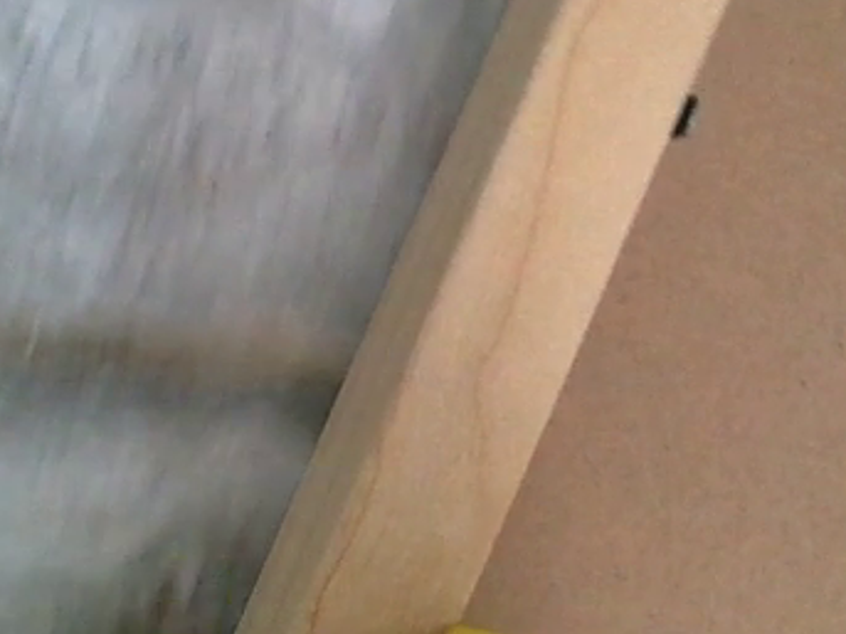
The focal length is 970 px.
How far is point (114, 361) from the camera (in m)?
0.10
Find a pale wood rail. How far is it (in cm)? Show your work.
Pixel: (538, 208)
Endpoints: (396, 275), (575, 353)
Span in pixels = sqrt((575 - 396)^2 + (353 - 275)^2) = 195 px
Actual span ≈ 1.8 cm
Depth = focal length * actual span / span in pixels = 970 * 1.8 / 195 = 9.0 cm
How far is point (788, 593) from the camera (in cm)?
11.2
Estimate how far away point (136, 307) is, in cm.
9.5
